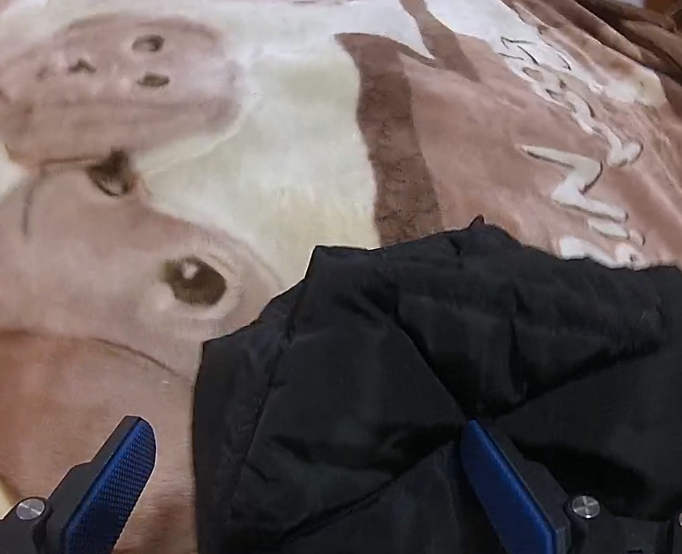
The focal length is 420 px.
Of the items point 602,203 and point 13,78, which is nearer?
point 13,78

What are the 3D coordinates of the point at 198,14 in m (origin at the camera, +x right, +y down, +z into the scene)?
(-0.156, -0.304, 0.396)

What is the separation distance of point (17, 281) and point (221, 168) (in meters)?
0.162

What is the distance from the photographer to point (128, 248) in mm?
240

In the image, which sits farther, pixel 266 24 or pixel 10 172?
pixel 266 24

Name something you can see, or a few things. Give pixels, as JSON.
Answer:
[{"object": "black padded jacket", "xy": [486, 411]}]

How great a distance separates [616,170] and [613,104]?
264 millimetres

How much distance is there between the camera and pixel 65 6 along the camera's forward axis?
0.359 m

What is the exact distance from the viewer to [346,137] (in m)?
0.340

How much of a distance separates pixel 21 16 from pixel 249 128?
1.264 feet

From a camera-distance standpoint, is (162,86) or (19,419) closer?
(19,419)

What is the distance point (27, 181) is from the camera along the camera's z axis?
0.236m

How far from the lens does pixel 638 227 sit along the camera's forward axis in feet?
1.403

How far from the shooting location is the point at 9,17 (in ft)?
1.071

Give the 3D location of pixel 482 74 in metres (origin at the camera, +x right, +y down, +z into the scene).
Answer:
(0.182, -0.258, 0.472)

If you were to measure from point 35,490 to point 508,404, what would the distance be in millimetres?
226

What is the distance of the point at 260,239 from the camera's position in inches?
10.69

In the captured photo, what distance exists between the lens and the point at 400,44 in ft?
1.463
